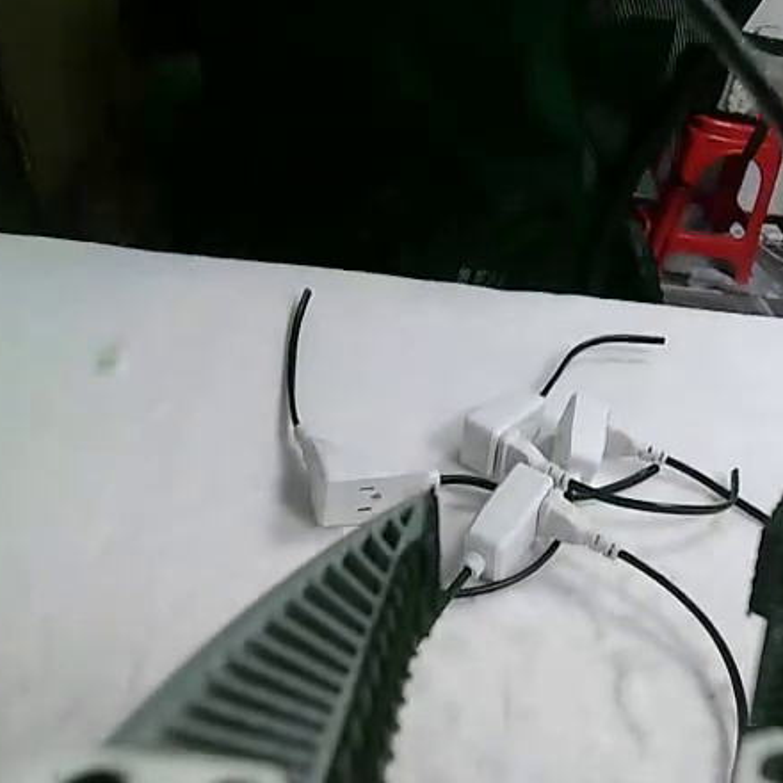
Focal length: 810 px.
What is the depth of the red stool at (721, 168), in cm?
160.8
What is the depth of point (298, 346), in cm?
41.0
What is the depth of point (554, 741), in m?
0.276
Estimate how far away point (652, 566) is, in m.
0.337
